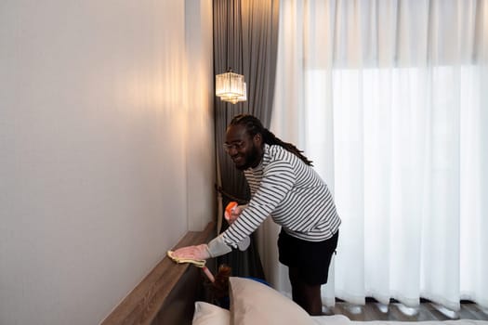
Input: The black shorts — depth?
[A] 0.84 meters [B] 1.75 meters
Output: B
Input: Compute the depth difference, pixel [311, 104] minus the man at [285, 208].
[A] 0.92 meters [B] 1.65 meters
Output: A
Input: From the man at [285, 208], how far is pixel [324, 131]?
[A] 1.10 meters [B] 0.75 meters
Output: A
Input: How far into the scene is the striped shirt, counting from the camera?
[A] 4.25 meters [B] 2.62 meters [C] 1.62 meters [D] 6.88 meters
Output: C
Input: am i right that pixel [34, 182] is further from camera than pixel [399, 51]
[A] Yes [B] No
Output: B
Input: distance from camera to pixel [324, 131]?
[A] 2.54 meters [B] 1.52 meters
Output: A
Input: How far is the striped shirt at [285, 200] away from the black shorts at [308, 256]?
[A] 0.09 meters [B] 0.19 meters [C] 0.38 meters [D] 0.76 meters
Output: C
